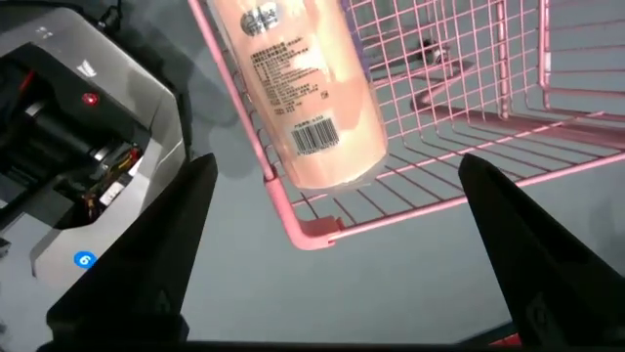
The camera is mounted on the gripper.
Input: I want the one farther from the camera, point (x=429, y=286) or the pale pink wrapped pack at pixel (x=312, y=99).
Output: Point (x=429, y=286), I'd say.
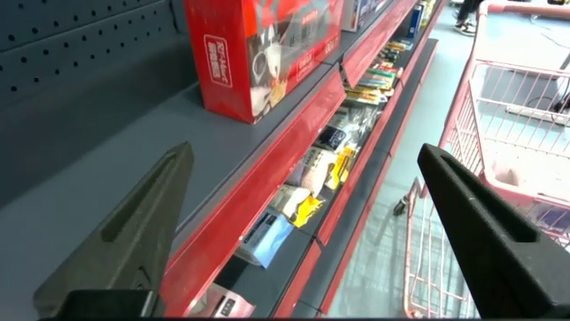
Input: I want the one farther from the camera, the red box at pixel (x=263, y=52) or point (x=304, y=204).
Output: Point (x=304, y=204), I'd say.
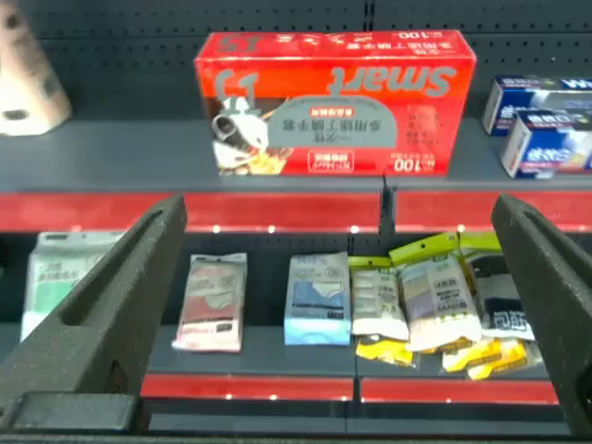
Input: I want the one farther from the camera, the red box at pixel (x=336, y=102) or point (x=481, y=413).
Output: Point (x=481, y=413), I'd say.
